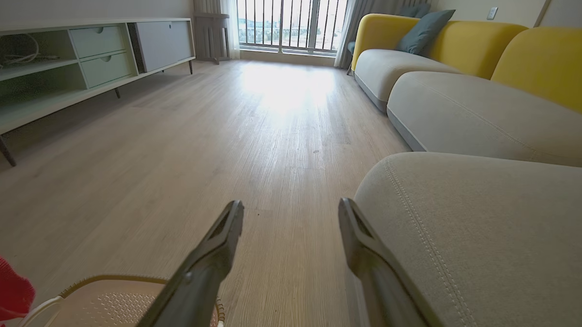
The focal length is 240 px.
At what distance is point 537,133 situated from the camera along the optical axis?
63.9 centimetres

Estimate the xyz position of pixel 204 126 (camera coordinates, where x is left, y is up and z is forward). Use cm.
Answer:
(51.5, 22.1, 141.4)

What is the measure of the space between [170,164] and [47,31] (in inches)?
34.04

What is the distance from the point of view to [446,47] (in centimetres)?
189.2

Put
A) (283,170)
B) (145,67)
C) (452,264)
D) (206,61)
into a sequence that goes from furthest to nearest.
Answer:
(206,61) → (145,67) → (283,170) → (452,264)

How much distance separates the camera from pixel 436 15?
83.00 inches

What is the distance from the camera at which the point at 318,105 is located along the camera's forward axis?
1.867 meters

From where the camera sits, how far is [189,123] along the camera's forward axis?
143.9 centimetres

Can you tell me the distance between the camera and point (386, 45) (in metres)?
2.531

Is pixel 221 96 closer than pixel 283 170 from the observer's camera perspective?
No

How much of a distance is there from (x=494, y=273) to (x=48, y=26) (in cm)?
170.5

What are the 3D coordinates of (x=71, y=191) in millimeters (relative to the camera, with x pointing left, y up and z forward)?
(809, -103, 849)

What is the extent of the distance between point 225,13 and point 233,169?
2.879 m

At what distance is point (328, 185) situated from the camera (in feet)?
3.213

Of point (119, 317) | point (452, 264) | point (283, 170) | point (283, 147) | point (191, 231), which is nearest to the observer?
point (452, 264)

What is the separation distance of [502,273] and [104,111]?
1.978 metres

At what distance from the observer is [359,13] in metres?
3.223

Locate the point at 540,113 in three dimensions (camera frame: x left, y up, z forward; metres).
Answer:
(-0.828, 0.165, 0.773)

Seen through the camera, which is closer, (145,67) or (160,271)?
(160,271)

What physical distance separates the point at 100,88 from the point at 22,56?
344 mm

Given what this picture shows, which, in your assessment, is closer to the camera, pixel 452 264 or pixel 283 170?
pixel 452 264

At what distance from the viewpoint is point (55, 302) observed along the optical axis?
36.4cm

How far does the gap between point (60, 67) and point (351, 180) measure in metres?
1.611
